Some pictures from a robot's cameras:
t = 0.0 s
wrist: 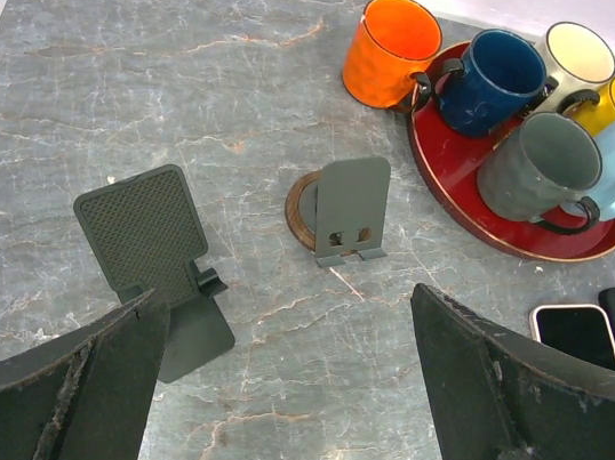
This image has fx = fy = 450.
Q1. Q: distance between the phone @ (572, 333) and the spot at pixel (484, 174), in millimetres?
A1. Roughly 187mm.

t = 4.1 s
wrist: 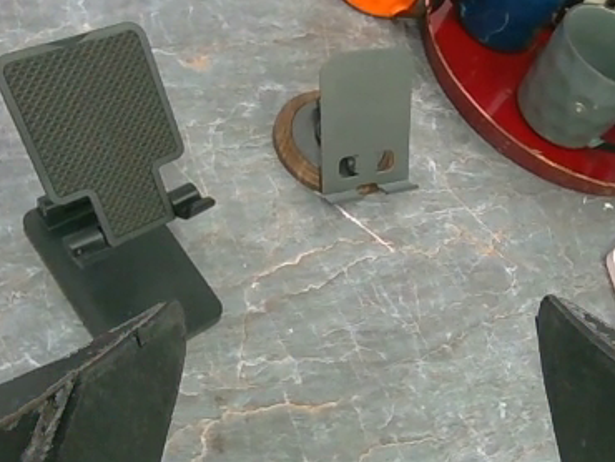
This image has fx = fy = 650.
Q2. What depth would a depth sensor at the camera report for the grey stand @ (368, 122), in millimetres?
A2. I'd say 434mm.

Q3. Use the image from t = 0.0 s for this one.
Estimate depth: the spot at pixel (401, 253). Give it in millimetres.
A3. Its depth is about 458mm.

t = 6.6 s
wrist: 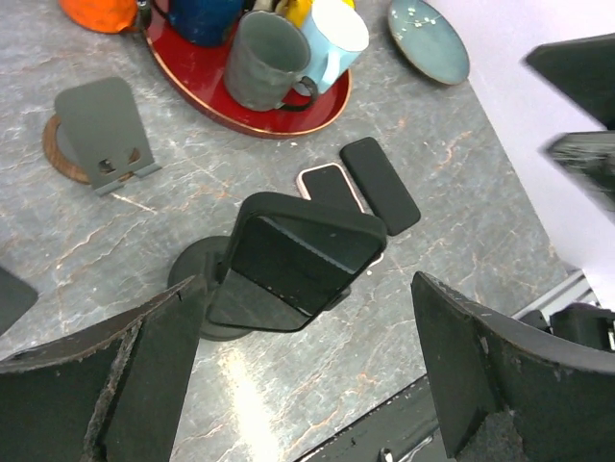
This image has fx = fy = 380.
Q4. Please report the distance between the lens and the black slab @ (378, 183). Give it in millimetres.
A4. Roughly 554mm from the viewpoint.

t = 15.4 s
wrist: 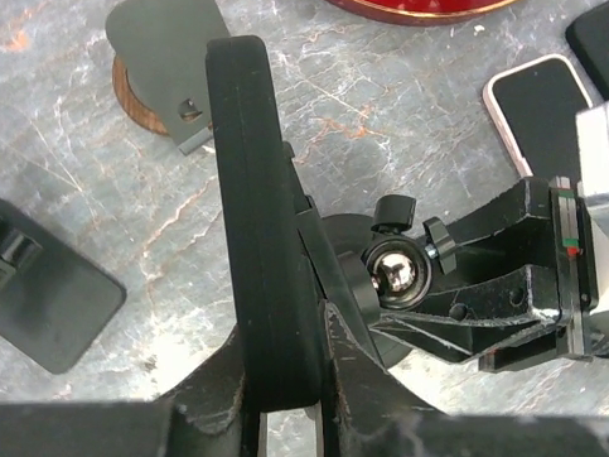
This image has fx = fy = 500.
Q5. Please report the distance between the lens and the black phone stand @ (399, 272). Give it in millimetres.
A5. About 246mm.

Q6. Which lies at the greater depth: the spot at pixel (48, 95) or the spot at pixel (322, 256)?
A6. The spot at pixel (48, 95) is more distant.

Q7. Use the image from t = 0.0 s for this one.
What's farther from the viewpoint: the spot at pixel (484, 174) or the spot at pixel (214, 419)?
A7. Farther: the spot at pixel (484, 174)

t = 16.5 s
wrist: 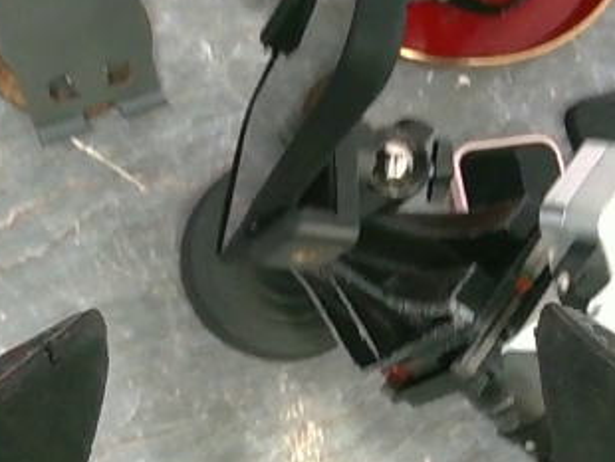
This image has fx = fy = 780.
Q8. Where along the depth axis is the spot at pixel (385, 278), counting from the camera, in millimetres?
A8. The camera is 321mm from the spot at pixel (385, 278).

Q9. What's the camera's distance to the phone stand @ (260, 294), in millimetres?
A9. Roughly 411mm from the viewpoint.

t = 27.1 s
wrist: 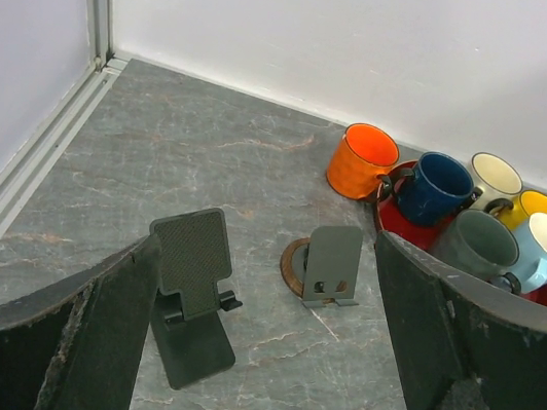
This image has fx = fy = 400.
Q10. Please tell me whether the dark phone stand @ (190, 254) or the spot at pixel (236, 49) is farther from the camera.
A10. That's the spot at pixel (236, 49).

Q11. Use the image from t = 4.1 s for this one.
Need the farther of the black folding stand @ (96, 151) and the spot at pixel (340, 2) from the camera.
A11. The spot at pixel (340, 2) is the more distant one.

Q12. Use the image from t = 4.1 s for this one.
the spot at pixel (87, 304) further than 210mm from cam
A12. Yes

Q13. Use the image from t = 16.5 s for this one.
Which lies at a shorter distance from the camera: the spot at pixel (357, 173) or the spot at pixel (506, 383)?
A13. The nearer one is the spot at pixel (357, 173).

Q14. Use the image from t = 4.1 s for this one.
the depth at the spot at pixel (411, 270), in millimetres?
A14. Depth: 448mm.

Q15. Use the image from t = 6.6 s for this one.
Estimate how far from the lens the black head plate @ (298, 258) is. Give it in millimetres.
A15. Approximately 195mm.

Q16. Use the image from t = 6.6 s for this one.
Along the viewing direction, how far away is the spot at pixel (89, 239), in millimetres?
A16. Roughly 360mm.

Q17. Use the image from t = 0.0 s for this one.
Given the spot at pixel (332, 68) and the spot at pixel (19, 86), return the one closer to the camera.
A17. I'd say the spot at pixel (19, 86).

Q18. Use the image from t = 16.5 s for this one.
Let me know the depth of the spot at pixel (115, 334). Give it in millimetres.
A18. The depth is 403mm.

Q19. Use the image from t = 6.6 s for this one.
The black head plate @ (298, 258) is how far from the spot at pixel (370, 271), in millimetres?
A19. Around 327mm.

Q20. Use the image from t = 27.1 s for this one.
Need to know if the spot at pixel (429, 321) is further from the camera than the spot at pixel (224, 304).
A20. No

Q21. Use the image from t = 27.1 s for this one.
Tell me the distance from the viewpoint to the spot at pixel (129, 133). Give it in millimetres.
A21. Somewhere near 586mm.

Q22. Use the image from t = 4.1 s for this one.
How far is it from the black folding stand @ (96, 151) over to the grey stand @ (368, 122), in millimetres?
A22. It's about 190mm.

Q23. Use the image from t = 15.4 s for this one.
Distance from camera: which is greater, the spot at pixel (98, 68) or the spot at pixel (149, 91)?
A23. The spot at pixel (98, 68).

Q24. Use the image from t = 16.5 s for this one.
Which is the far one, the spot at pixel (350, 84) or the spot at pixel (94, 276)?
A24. That's the spot at pixel (94, 276).

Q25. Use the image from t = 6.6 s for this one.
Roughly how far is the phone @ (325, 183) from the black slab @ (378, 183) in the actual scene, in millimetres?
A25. My estimate is 94mm.

